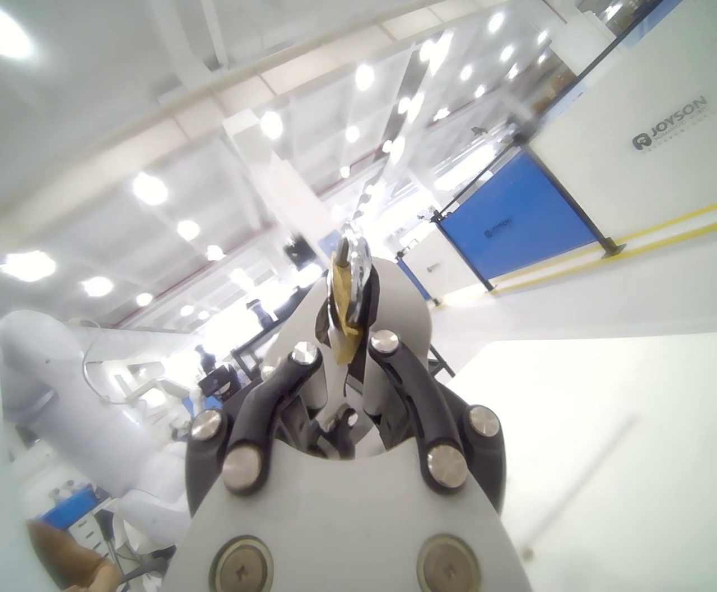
the point at (59, 267) observed depth - 320 cm.
the point at (456, 379) observed depth - 68 cm.
the point at (182, 195) observed depth - 357 cm.
the point at (139, 133) observed depth - 257 cm.
the point at (238, 58) observed depth - 284 cm.
the point at (190, 44) observed depth - 240 cm.
the point at (607, 282) range from camera - 166 cm.
